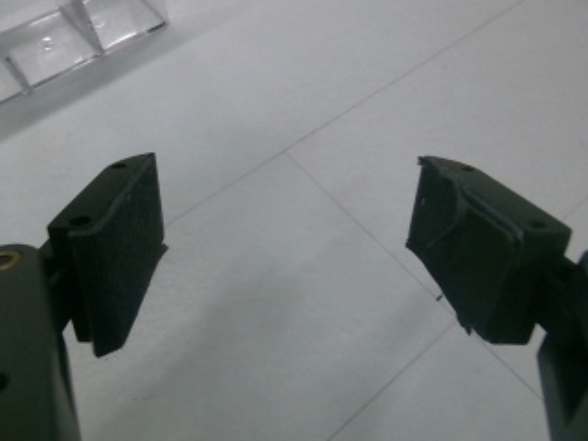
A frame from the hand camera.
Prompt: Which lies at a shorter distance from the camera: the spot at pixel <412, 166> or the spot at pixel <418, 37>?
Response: the spot at pixel <412, 166>

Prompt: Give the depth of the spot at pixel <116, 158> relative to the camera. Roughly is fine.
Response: about 6 inches

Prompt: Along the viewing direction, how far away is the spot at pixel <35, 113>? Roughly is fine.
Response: about 7 inches

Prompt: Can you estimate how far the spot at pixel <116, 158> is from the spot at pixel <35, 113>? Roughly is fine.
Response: about 2 inches

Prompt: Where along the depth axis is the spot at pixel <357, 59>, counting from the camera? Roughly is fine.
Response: about 8 inches

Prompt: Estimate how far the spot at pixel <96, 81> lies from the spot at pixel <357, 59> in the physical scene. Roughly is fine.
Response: about 5 inches

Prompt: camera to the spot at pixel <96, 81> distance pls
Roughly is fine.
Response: about 7 inches

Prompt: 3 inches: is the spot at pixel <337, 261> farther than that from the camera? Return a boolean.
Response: true

